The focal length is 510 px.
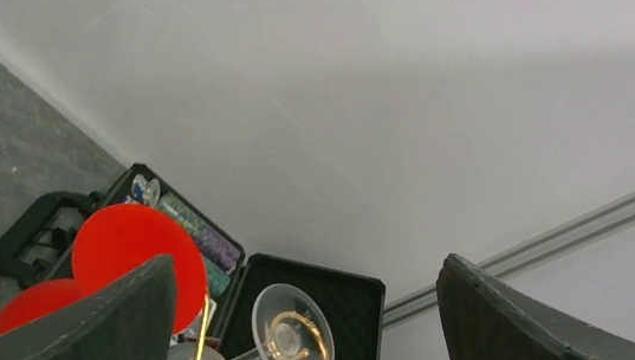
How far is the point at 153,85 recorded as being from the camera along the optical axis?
699mm

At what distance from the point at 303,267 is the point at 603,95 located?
1.485 ft

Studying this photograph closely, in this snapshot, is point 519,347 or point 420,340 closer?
point 519,347

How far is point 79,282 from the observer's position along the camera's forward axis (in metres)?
0.23

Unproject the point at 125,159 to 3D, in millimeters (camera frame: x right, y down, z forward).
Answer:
(-283, -30, 752)

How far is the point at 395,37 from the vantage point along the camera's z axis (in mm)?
613

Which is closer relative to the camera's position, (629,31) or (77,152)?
(629,31)

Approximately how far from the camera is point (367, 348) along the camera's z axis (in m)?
0.67

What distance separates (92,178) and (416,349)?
21.16 inches

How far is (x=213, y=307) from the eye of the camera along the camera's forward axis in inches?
25.82

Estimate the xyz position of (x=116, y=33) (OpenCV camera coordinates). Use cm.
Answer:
(-26.0, -18.8, 66.4)

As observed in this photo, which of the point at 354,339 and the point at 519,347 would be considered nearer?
the point at 519,347

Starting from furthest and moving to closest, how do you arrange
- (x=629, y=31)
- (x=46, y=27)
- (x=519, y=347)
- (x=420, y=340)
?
(x=420, y=340)
(x=46, y=27)
(x=629, y=31)
(x=519, y=347)

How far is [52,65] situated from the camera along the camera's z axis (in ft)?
2.31

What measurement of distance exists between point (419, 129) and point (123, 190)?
389 millimetres

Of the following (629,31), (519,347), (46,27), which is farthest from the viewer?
(46,27)

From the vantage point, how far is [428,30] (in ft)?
1.97

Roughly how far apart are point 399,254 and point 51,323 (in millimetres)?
736

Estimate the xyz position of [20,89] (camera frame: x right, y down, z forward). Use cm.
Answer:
(-39.5, -12.0, 67.8)

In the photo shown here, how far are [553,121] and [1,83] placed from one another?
0.70 m

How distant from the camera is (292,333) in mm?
319

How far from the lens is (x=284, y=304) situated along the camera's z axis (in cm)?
32.4

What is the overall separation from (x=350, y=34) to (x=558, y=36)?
234 mm
